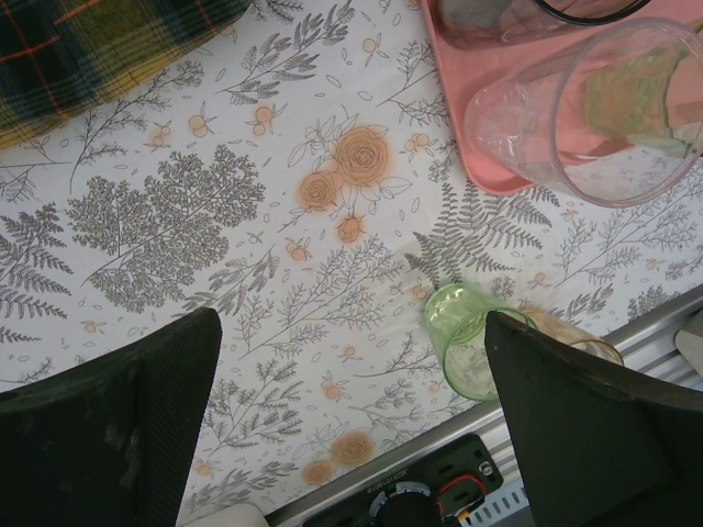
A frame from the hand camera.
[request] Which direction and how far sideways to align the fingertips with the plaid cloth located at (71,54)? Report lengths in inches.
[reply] 6.8 to the left
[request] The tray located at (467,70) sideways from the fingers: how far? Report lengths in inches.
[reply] 3.3 to the right
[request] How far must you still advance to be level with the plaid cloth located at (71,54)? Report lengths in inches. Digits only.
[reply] 7.2
